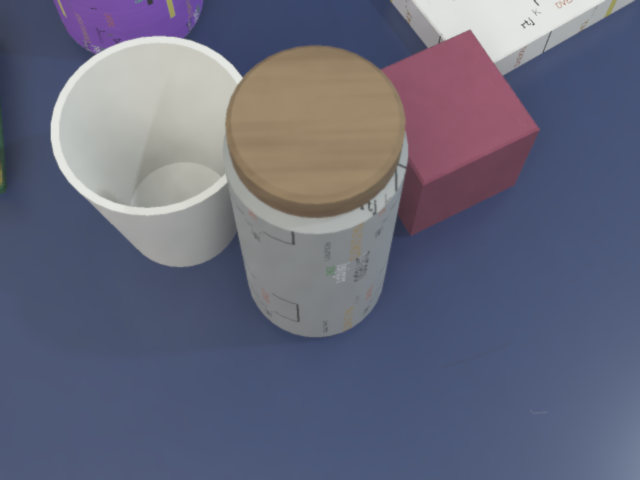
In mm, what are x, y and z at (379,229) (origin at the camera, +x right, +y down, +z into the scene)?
(21, -4, 320)

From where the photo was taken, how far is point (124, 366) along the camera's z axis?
411 mm

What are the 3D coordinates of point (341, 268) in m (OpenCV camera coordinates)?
(0.008, 0.010, 0.333)

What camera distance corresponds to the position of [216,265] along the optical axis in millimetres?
429

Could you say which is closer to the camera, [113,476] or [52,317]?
[113,476]

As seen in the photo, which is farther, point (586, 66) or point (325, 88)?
point (586, 66)

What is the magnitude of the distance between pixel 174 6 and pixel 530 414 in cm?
25.1

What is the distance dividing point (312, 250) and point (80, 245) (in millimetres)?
162

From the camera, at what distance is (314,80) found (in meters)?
0.297

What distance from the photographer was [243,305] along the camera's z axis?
42.1 cm

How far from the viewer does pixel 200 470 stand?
39.4cm

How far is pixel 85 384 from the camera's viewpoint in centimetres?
40.8

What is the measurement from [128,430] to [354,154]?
0.182m

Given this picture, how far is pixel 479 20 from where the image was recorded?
45.5cm

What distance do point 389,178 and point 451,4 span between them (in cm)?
19.4

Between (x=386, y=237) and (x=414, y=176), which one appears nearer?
(x=386, y=237)

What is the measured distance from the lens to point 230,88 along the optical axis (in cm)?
37.4
